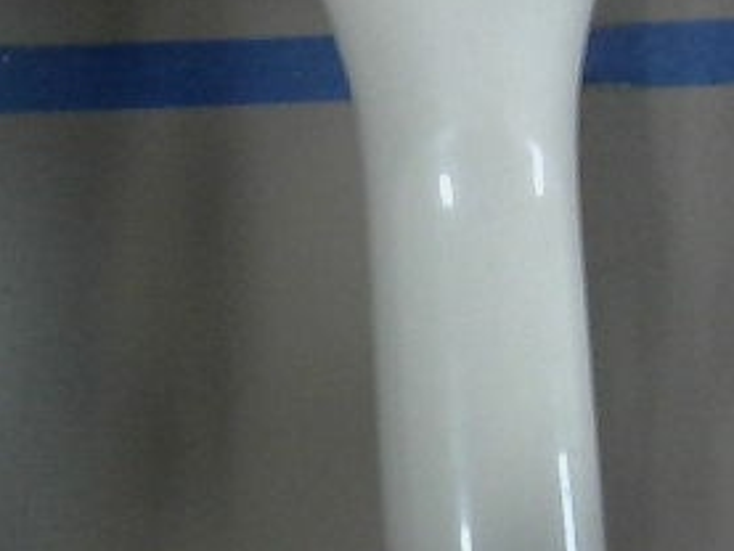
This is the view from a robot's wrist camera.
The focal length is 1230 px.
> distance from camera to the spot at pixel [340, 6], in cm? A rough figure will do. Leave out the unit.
13
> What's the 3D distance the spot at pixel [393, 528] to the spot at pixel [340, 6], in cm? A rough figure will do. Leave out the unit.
6
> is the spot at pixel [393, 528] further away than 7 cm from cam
Yes.
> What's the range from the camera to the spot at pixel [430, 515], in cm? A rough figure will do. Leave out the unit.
13
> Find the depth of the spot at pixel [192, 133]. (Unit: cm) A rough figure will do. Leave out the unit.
19
